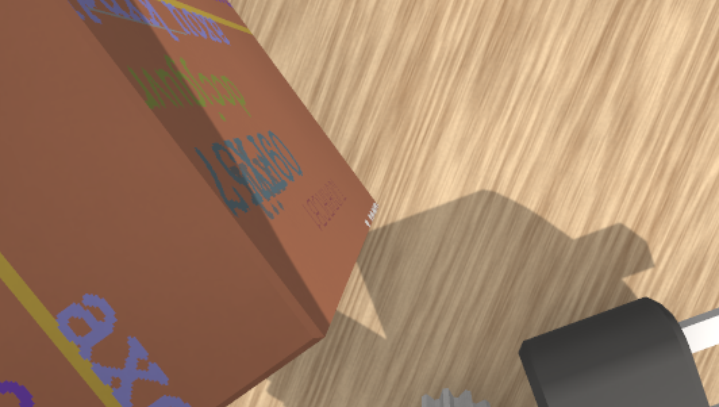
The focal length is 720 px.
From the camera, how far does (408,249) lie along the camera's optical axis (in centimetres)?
17.1

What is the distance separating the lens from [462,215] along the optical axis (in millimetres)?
169

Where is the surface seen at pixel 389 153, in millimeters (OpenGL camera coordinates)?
(7, 12, -168)

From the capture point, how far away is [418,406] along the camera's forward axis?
17.7cm

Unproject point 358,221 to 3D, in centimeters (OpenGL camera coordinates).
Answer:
(0.0, -0.3, -13.6)

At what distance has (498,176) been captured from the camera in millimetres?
167

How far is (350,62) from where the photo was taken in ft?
0.54

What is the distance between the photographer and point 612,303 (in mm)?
169

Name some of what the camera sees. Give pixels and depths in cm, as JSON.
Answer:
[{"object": "box", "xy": [77, 187], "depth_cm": 7.7}, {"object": "charger", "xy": [637, 404], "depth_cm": 14.7}]

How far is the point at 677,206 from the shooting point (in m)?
0.16

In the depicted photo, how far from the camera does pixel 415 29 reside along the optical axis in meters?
0.16
